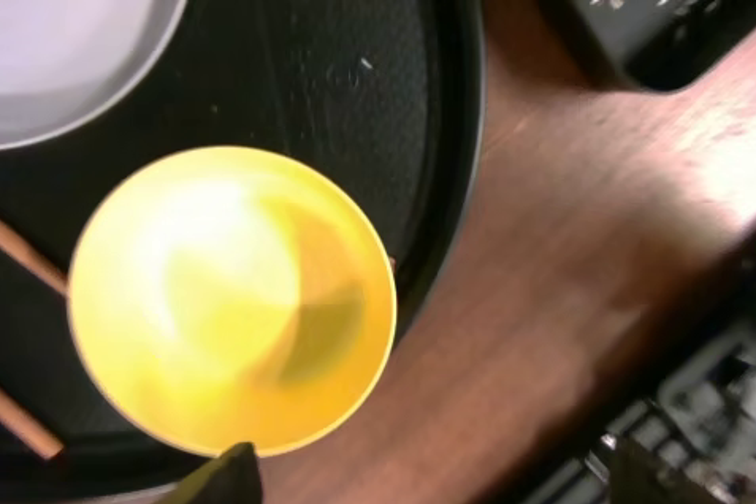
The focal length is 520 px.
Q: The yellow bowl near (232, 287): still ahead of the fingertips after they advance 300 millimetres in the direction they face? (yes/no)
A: no
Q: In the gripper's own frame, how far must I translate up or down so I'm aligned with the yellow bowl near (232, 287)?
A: It's 0.032 metres down.
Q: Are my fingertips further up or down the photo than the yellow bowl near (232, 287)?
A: In the photo, the fingertips appear further down.
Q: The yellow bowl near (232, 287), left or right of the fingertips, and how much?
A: About 0.094 metres to the left, I think.
